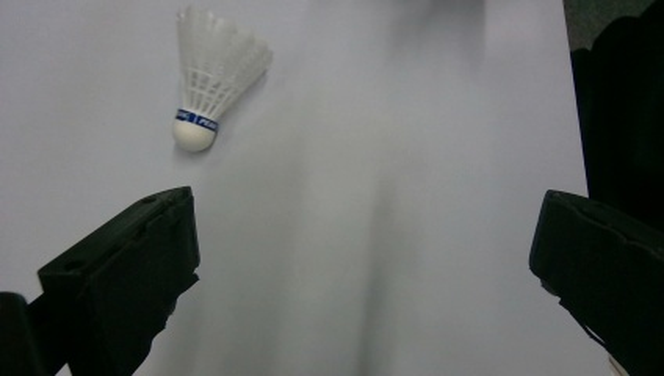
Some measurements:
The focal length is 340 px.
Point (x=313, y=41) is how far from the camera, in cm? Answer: roughly 25.5cm
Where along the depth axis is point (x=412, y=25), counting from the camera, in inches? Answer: roughly 10.0in
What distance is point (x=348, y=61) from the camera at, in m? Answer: roughly 0.247m
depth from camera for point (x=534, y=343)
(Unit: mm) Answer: roughly 178mm
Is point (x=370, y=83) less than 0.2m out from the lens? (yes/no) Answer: no
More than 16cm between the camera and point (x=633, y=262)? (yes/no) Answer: no
